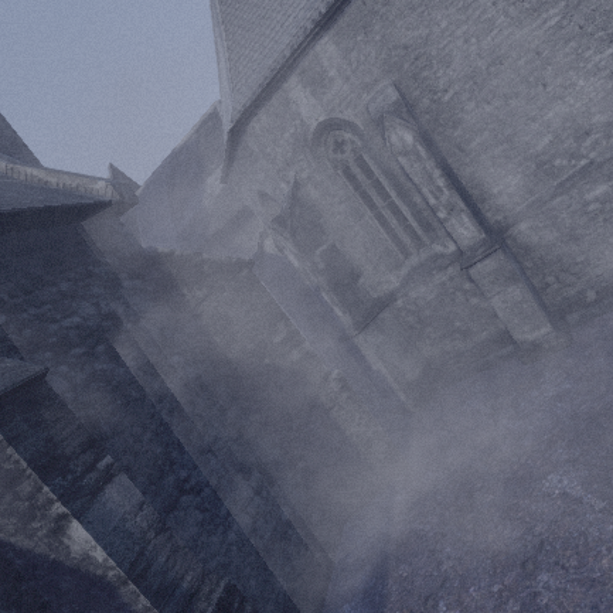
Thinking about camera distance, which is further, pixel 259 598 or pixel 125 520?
pixel 259 598

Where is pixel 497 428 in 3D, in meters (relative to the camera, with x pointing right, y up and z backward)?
(3.24, -2.10, -7.63)

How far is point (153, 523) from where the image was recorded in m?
3.86

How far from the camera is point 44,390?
384 cm

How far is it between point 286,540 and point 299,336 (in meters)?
3.40

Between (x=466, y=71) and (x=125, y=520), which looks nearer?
(x=125, y=520)

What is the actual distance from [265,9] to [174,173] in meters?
10.1

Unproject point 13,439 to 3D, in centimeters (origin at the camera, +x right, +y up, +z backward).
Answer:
(-229, -105, -338)

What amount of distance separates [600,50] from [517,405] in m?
6.02

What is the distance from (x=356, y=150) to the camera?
10.4 meters

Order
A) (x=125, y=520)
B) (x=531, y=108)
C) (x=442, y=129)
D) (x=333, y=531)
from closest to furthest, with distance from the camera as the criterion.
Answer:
(x=125, y=520) < (x=333, y=531) < (x=531, y=108) < (x=442, y=129)

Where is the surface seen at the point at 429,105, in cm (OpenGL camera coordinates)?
(236, 382, -929)

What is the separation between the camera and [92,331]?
6116 millimetres

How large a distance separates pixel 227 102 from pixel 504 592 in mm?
11956

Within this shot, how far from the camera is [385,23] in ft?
29.9

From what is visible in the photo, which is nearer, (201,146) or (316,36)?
(316,36)

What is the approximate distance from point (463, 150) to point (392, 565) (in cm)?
763

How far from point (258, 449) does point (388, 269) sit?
5.39 m

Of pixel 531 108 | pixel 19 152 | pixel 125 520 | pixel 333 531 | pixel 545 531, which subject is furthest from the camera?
pixel 19 152

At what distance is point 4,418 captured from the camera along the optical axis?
343 centimetres

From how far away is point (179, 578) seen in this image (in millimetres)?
3726

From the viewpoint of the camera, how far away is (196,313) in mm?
7832

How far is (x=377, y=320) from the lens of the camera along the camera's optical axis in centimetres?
1053
